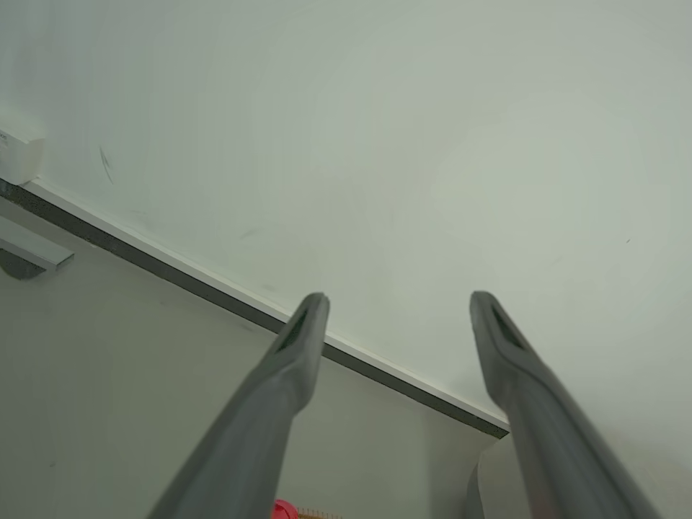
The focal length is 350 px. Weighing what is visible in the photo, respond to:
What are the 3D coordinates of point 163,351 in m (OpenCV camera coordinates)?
(-0.318, 0.163, 0.648)

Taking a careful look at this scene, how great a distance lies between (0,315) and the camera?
1.816 ft

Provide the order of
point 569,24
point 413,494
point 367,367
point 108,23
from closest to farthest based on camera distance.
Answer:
point 569,24, point 108,23, point 413,494, point 367,367

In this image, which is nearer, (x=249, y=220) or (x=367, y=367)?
(x=249, y=220)

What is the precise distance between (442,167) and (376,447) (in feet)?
1.88

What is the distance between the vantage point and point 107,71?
587 millimetres

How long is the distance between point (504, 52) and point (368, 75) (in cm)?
20.7

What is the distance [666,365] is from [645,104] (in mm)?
638

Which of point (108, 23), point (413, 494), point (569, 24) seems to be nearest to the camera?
point (569, 24)

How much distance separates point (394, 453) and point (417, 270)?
395 millimetres

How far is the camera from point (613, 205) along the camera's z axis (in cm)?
58.6

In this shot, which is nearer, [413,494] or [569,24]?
[569,24]

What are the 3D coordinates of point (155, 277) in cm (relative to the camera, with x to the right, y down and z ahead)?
(-38.3, 3.7, 75.6)

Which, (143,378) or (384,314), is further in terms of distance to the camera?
(384,314)

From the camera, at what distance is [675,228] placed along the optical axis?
23.14 inches

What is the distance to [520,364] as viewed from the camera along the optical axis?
0.237ft

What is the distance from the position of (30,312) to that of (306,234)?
446 millimetres

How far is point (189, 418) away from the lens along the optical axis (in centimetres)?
58.1

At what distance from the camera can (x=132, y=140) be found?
2.087 ft

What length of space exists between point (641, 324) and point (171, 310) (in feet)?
3.29

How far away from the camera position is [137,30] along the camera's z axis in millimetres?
555

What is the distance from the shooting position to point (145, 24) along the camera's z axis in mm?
550

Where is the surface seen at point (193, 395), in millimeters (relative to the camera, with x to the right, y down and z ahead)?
(-256, 230, 613)
